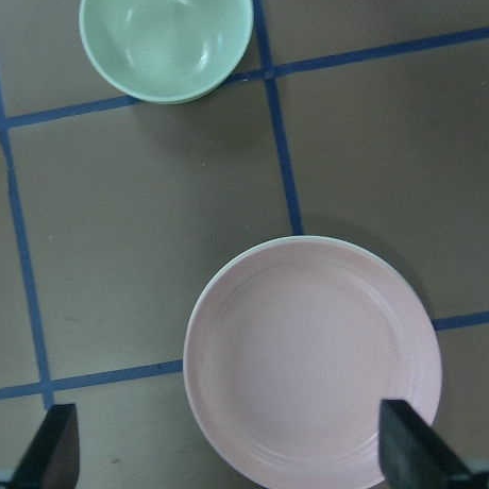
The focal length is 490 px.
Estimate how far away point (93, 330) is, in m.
0.440
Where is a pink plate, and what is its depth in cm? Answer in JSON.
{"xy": [307, 332], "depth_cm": 42.2}
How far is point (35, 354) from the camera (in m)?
0.443
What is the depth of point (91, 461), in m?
0.436
